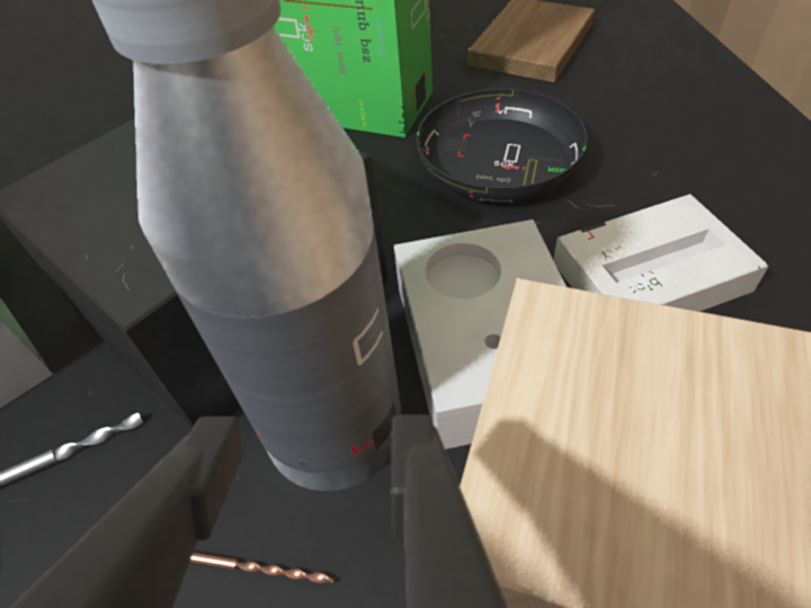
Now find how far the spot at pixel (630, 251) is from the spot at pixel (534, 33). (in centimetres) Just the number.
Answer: 20
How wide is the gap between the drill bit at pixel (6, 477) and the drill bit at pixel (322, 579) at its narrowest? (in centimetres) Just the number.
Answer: 5
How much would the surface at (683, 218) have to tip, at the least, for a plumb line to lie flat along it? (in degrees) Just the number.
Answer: 90
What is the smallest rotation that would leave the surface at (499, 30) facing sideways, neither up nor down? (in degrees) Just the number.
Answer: 90
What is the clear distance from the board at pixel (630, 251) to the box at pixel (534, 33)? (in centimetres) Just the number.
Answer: 13
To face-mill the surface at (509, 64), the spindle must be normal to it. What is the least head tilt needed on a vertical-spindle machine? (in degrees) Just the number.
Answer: 89
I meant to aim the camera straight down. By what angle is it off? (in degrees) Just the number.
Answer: 40
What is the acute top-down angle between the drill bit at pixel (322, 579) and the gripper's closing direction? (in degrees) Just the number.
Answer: 10
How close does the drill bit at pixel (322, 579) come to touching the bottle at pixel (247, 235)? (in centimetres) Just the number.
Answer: 3
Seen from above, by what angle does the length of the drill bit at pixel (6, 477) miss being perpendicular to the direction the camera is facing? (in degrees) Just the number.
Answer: 27
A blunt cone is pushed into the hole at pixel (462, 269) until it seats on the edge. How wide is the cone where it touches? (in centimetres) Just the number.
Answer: 3
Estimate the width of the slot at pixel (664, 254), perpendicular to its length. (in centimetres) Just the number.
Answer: 1
